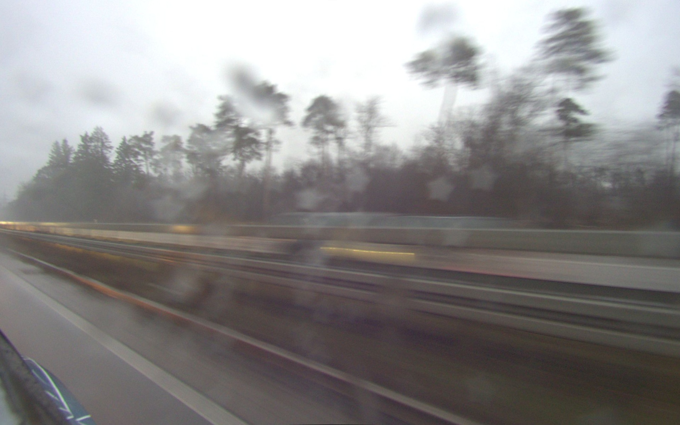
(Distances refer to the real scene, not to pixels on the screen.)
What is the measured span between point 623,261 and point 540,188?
25492mm

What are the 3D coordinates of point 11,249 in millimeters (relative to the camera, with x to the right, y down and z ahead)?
(-15077, 1733, 16502)

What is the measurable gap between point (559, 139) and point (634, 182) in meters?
10.3

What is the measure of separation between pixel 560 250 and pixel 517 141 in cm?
3002

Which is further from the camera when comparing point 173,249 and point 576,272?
point 173,249

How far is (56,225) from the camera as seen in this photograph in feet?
48.5

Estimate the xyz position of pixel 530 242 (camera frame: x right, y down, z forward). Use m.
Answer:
(1.70, 0.27, 3.08)

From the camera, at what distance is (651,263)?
255cm

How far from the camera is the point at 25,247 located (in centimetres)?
1702

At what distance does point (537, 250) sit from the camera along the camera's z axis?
3029mm

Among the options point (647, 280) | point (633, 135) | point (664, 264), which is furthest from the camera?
point (633, 135)

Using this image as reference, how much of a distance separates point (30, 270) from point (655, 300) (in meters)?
14.5

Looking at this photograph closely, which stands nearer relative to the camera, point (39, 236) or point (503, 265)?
point (503, 265)

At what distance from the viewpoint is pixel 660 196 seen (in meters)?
23.2

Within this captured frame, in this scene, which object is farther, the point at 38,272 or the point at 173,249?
the point at 38,272

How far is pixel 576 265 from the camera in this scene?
2.96m

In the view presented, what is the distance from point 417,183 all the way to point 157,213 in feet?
197

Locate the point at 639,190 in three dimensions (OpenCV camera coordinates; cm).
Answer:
(2030, -139, 2351)

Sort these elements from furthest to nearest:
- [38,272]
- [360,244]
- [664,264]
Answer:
[38,272] → [360,244] → [664,264]

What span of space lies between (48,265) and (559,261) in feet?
43.6

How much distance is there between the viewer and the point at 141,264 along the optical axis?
1068 centimetres

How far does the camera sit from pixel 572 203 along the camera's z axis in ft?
79.6

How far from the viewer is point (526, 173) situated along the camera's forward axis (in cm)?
2851
